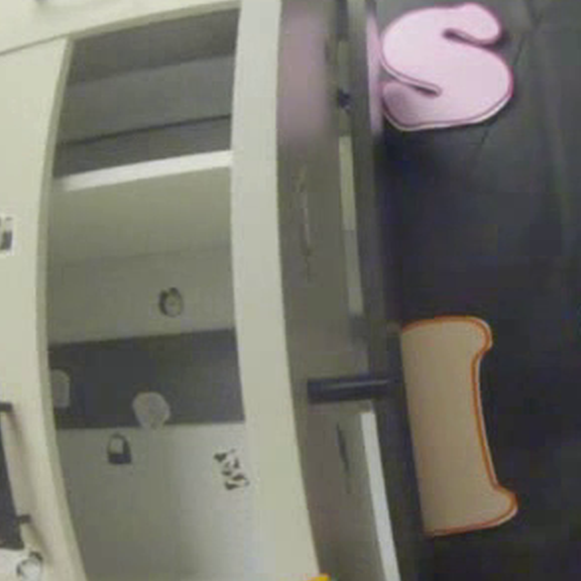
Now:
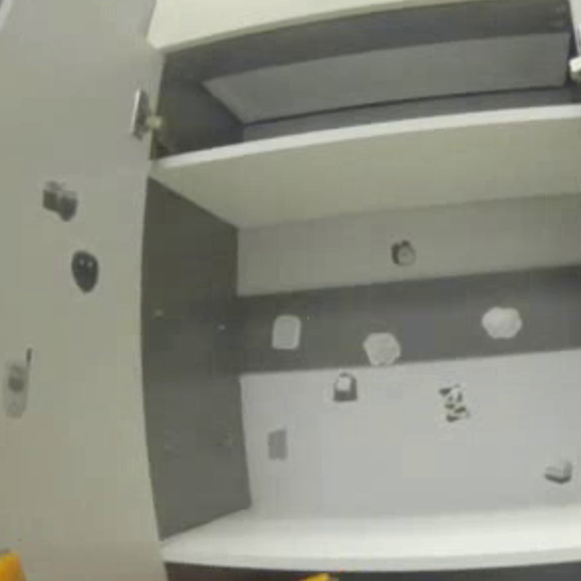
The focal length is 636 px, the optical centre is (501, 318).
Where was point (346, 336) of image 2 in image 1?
[114, 394]
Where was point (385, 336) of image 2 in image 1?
[154, 395]
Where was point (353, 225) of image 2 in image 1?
[116, 258]
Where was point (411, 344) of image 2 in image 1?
[179, 404]
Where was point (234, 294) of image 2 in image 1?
out of view
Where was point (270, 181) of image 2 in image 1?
hidden
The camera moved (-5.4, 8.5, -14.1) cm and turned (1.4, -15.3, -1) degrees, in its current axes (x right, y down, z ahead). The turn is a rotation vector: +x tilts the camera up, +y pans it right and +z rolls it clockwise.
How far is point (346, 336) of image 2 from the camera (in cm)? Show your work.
In image 1: (114, 394)
Lens distortion: too large to triangulate
Estimated depth ≈ 90.7 cm
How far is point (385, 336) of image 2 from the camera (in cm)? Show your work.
In image 1: (154, 395)
Lens distortion: too large to triangulate
Estimated depth ≈ 90.1 cm
